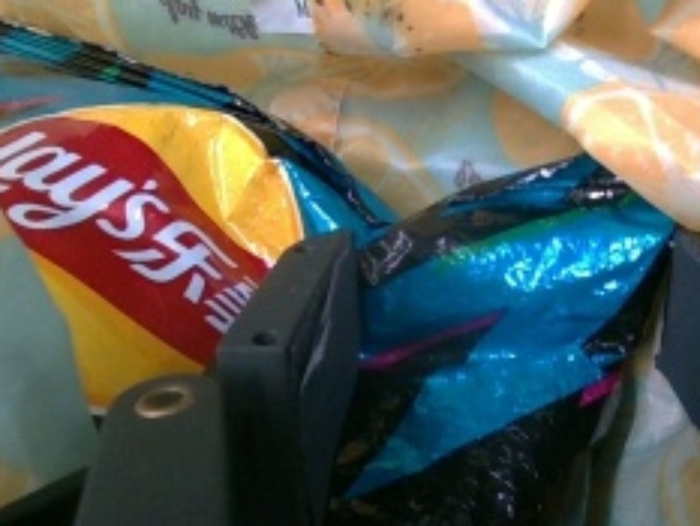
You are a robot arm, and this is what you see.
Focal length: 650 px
Operator: Next, the distance between pixel (377, 272) and pixel (304, 341). (Unit: metres) Digits only.
Robot: 0.024
Operator: In this picture, how far from the camera is the chip bag at (187, 253) in metres? Digits only.
Robot: 0.108
